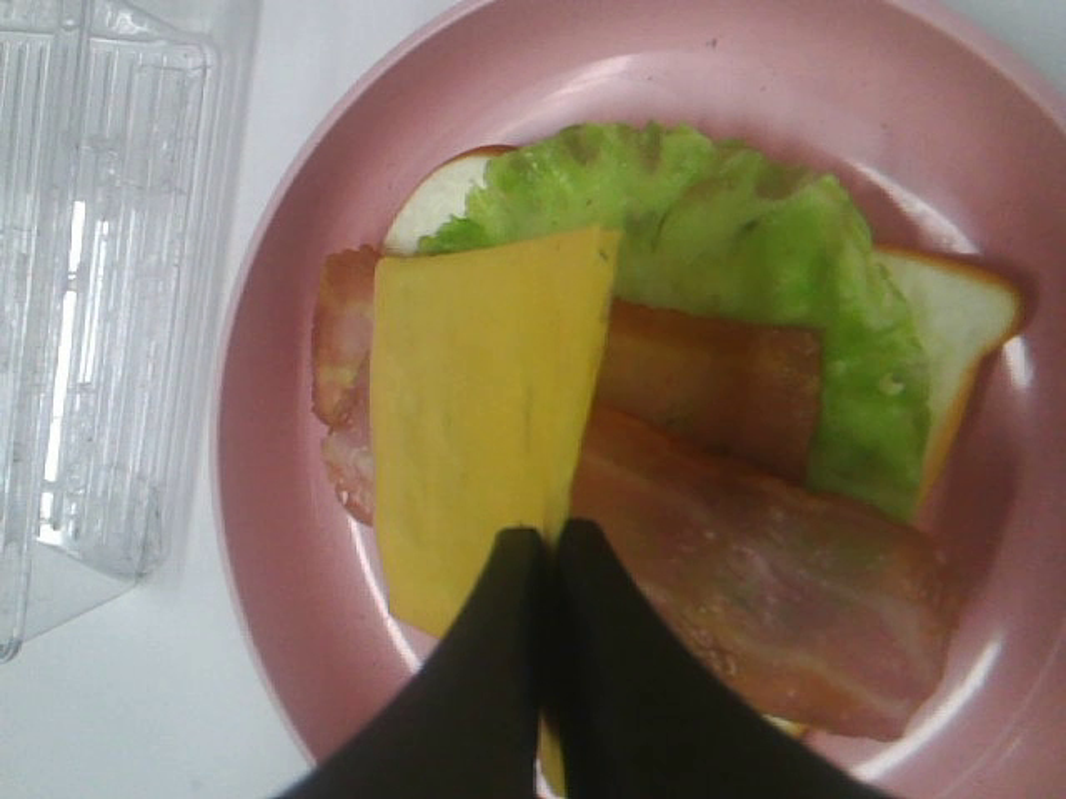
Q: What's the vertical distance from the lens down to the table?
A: 7.4 in
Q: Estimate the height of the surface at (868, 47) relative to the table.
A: 0.8 in
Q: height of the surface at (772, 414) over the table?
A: 1.3 in
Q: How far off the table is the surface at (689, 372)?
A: 1.3 in
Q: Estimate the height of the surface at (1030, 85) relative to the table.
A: 1.3 in
